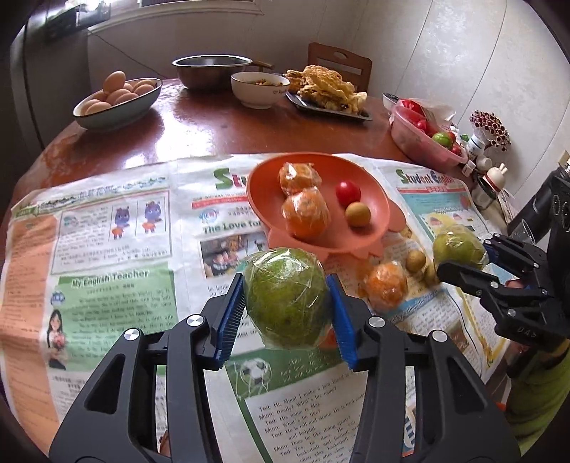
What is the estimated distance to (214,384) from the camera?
4.49 inches

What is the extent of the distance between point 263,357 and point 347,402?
74 mm

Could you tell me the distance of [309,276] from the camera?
0.325 ft

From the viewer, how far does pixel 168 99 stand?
35.4 centimetres

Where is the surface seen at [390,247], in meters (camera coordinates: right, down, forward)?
(0.115, 0.020, 0.221)

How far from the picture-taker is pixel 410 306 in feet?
0.592

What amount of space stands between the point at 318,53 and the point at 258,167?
107.2cm

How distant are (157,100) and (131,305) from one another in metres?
0.422

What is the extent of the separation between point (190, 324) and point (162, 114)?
1.257 feet

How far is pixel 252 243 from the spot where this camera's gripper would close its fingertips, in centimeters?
6.8

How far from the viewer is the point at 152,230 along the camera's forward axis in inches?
6.84

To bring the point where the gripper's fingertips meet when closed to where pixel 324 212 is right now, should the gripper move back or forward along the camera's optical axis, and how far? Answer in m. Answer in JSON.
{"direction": "forward", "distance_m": 0.049}

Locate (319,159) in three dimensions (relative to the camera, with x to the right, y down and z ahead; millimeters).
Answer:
(41, -84, 255)

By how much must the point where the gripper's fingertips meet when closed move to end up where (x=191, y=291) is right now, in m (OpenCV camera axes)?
(-0.070, 0.012, 0.021)

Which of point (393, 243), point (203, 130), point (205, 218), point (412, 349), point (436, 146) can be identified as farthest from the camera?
point (436, 146)

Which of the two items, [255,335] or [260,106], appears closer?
[255,335]

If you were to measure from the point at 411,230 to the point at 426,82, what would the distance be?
0.996 m

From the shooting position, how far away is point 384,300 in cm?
15.3

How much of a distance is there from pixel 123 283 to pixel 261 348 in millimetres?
121

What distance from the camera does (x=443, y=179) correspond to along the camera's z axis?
352 millimetres

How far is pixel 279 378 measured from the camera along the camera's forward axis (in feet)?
0.413

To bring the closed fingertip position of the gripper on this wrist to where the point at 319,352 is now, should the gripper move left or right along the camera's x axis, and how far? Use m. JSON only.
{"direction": "right", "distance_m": 0.026}

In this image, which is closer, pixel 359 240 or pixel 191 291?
pixel 191 291

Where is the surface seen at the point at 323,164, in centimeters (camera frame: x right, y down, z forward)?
(4.6, -7.9, 25.6)

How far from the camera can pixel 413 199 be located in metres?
0.295

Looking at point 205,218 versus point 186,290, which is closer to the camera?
point 186,290

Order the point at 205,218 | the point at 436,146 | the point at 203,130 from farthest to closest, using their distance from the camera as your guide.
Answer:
the point at 436,146, the point at 203,130, the point at 205,218
